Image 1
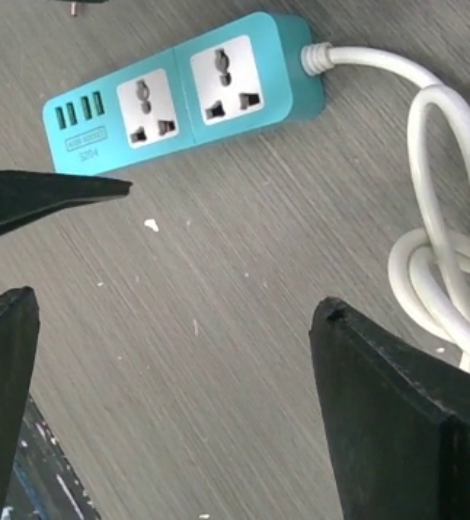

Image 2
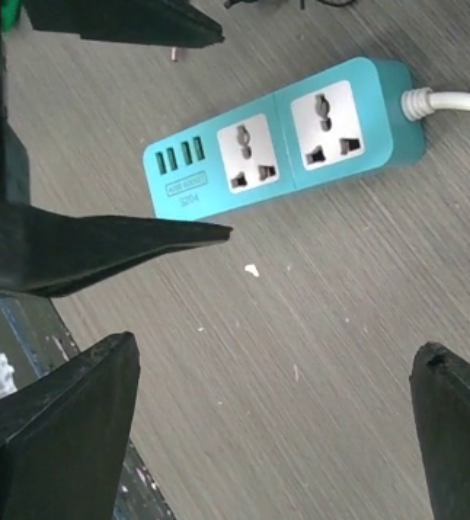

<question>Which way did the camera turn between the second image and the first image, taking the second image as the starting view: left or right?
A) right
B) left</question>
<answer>A</answer>
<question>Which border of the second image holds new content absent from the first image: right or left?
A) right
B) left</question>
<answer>B</answer>
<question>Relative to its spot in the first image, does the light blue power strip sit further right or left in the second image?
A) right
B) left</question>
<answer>A</answer>
